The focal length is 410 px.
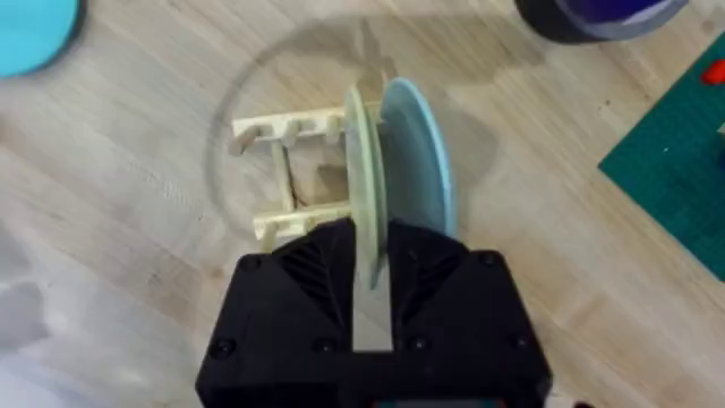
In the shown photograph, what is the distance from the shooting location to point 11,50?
246 millimetres

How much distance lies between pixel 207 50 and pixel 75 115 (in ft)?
0.32

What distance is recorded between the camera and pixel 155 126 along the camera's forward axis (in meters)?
0.27

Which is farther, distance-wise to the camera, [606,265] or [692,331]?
[692,331]

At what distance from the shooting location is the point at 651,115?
0.30 metres

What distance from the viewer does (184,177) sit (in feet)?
0.93

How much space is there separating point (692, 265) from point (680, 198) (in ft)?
0.21

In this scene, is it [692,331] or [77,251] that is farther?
[692,331]

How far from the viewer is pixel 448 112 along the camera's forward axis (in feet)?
0.94

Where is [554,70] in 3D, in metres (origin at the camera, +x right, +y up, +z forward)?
(0.128, 0.087, 0.283)

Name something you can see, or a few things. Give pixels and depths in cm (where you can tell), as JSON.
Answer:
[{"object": "cream plate", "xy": [364, 170]}, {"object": "pale blue plate", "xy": [420, 159]}, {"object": "dish rack", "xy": [283, 170], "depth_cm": 28.5}]

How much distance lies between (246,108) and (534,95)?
19.6cm

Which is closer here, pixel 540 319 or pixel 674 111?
pixel 674 111

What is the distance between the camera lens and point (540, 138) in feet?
0.97

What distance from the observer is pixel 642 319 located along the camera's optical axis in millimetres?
351

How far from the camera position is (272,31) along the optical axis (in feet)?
0.86

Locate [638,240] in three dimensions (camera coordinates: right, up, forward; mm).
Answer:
(214, -34, 327)

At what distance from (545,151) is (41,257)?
1.205 feet
